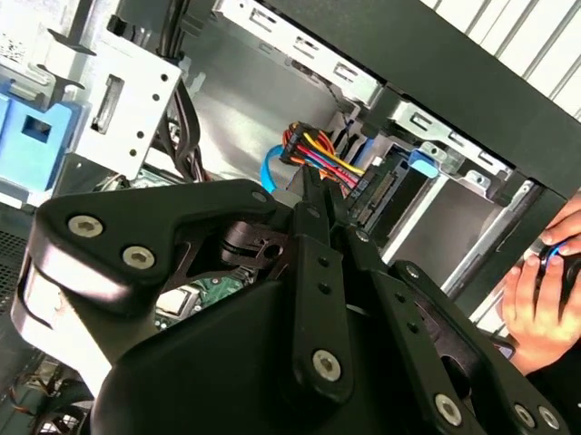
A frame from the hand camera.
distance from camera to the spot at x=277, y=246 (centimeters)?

12 cm

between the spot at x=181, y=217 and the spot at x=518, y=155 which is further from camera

the spot at x=518, y=155

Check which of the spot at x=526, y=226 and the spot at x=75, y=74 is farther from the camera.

the spot at x=526, y=226

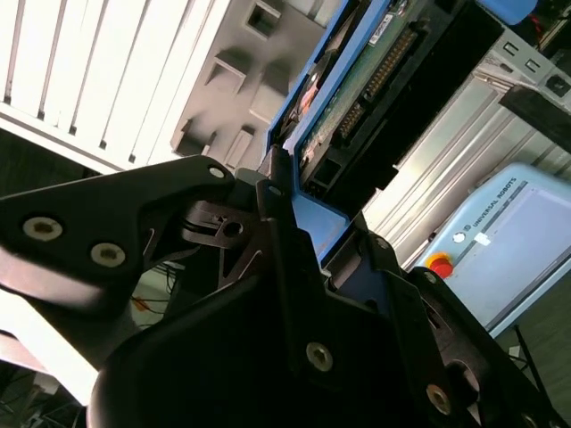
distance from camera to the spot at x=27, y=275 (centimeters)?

6 cm

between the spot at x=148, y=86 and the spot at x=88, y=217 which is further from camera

the spot at x=148, y=86

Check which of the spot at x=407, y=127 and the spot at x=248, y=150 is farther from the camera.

the spot at x=248, y=150

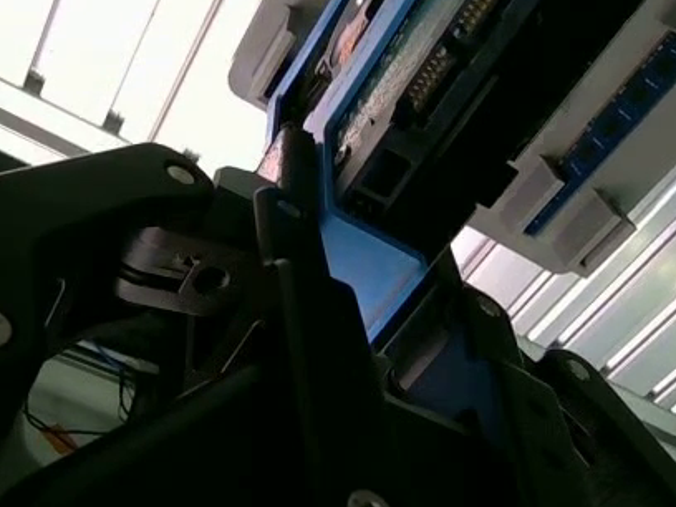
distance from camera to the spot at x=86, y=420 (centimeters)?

134 cm

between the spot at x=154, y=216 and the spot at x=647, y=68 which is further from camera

the spot at x=647, y=68

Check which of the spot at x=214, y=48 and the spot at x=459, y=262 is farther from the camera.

the spot at x=459, y=262

